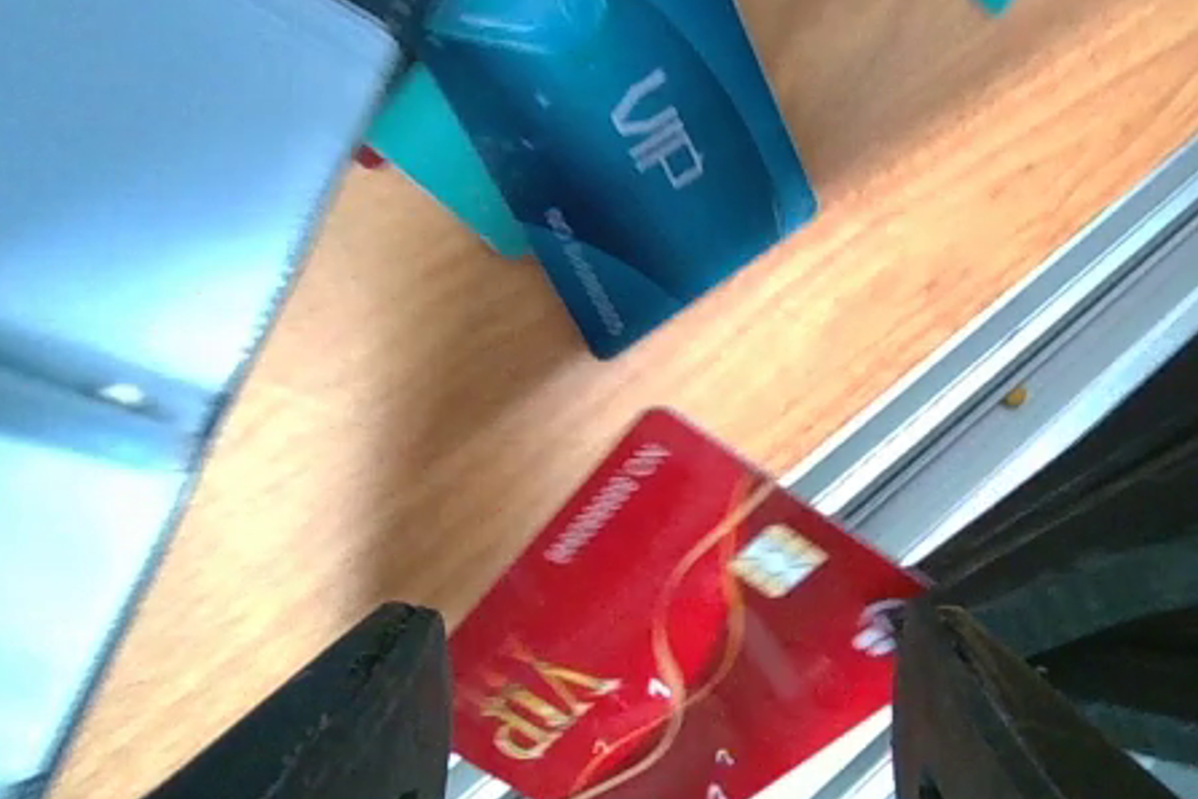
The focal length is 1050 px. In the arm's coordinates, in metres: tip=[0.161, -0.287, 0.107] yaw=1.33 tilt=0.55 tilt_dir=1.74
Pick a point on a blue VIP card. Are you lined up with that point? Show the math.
Blue VIP card: pixel (633, 138)
Where the gripper would land: (396, 366)
Offset right in the image ≈ 0.042 m
Offset up in the image ≈ 0.037 m
Image right, in the arm's axes = (cos(yaw), sin(yaw)) = (cos(1.33), sin(1.33)) = (0.238, 0.971)
Image up, in the arm's axes = (-sin(yaw), cos(yaw)) = (-0.971, 0.238)
Move = offset right × image right + offset up × image up = 0.042 × (0.238, 0.971) + 0.037 × (-0.971, 0.238) = (-0.026, 0.050) m
New position = tip + move = (0.161, -0.287) + (-0.026, 0.050) = (0.135, -0.237) m
Length of the move = √((-0.026)² + 0.050²) = 0.056 m
Lined up (within 0.02 m)? 0.056 ≥ 0.02, so no
